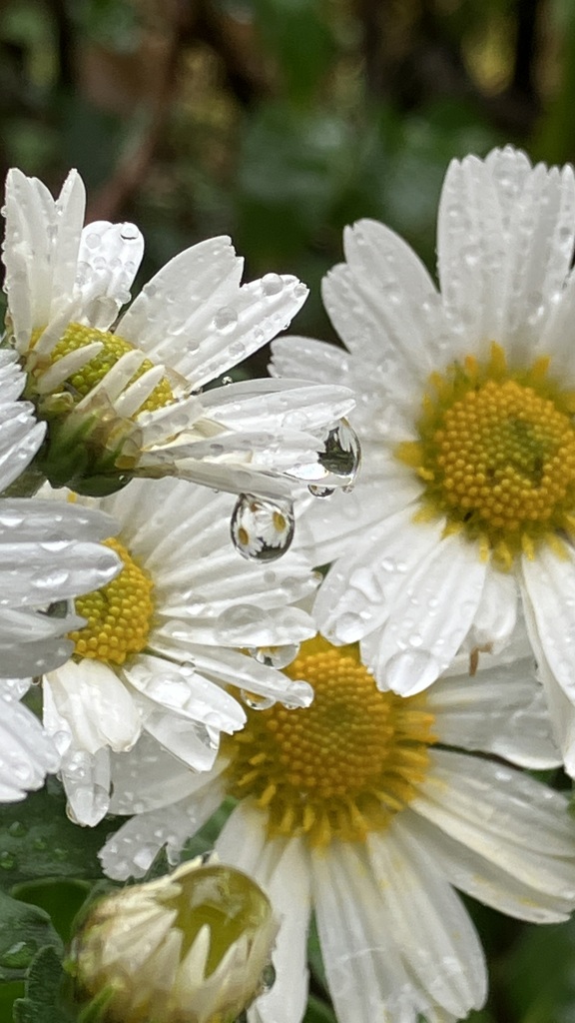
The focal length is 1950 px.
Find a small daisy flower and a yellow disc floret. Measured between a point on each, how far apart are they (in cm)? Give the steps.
Small daisy flower: at (172, 639), depth ≈ 13.2 cm
Yellow disc floret: at (331, 751), depth ≈ 14.8 cm
Difference in the image plane ≈ 1.5 cm
Depth difference = 14.8 - 13.2 = 1.6 cm
Straight-line distance = √(difference in the image plane² + depth difference²) = √(1.5² + 1.6²) = 2.2 cm
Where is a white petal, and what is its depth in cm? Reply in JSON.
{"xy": [471, 253], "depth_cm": 15.2}
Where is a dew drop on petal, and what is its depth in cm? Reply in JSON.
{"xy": [262, 526], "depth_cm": 12.3}
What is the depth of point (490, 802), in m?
0.14
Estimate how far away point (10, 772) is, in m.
0.11
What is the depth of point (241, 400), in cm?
12.3
